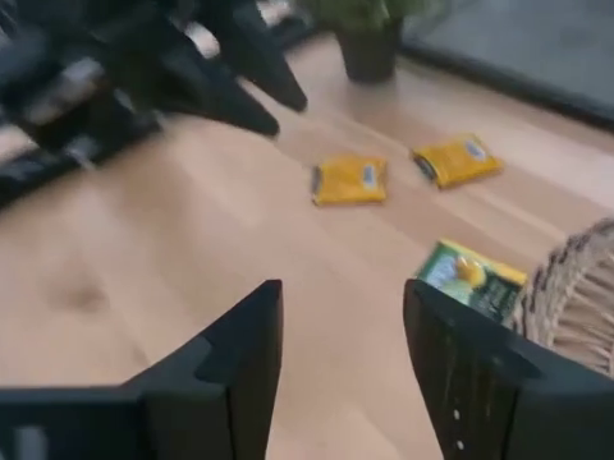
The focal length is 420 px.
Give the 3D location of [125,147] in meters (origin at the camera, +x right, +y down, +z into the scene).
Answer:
(-0.231, -0.105, 0.531)

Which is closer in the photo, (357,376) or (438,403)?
(438,403)

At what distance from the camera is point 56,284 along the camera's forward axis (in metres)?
0.400

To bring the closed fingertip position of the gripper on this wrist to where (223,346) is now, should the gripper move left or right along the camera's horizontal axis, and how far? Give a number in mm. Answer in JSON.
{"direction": "left", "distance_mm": 25}

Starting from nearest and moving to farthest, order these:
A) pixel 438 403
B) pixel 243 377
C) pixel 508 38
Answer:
pixel 243 377 < pixel 438 403 < pixel 508 38

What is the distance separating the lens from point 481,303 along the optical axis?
32.0cm

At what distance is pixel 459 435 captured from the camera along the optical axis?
0.257 feet

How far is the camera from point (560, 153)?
0.413m

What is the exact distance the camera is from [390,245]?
373 mm

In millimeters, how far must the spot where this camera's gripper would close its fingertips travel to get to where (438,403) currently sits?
33

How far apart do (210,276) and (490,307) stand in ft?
0.785

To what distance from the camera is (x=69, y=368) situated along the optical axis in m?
0.341

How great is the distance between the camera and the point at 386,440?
272mm

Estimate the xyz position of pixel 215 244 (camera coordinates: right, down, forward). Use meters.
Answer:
(-0.089, 0.014, 0.405)

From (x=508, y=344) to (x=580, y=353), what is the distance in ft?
0.906

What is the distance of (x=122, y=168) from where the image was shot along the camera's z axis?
504mm

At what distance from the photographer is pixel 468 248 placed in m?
0.359

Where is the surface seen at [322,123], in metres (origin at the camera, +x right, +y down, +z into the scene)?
(0.020, -0.130, 0.505)

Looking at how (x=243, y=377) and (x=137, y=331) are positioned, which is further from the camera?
(x=137, y=331)

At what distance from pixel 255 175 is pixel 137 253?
147 mm

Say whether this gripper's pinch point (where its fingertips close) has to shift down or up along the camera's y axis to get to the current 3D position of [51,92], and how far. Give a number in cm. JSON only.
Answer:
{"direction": "up", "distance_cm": 8.3}

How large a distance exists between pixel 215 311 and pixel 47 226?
0.789 ft

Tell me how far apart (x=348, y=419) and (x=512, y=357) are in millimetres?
245

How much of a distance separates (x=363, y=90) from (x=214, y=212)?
26.0 centimetres

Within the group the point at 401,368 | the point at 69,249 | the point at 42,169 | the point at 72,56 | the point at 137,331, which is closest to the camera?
the point at 72,56

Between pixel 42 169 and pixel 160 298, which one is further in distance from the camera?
pixel 42 169

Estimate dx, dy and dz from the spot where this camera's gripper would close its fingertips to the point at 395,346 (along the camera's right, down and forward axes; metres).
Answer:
(0.055, 0.070, 0.203)
